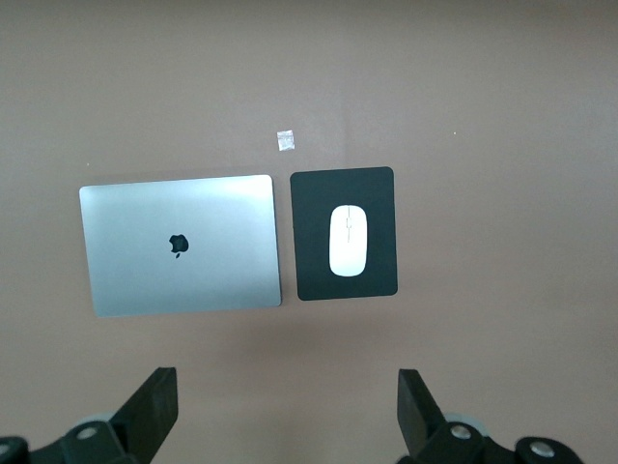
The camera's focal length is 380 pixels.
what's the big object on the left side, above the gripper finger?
a closed laptop
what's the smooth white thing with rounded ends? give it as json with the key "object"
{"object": "computer mouse"}
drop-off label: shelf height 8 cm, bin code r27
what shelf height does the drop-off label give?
the label gives a shelf height of 8 cm.
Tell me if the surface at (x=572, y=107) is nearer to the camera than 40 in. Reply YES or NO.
YES
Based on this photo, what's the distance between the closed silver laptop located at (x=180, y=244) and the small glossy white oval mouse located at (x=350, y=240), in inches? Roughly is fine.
11 in
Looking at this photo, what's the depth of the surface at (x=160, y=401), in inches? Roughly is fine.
5 in
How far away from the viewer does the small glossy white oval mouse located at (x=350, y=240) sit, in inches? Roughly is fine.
24 in
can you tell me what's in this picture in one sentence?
a closed silver laptop sits next to a white mouse on a dark mouse pad, on a plain beige-brown surface, with two black gripper fingers at the bottom.
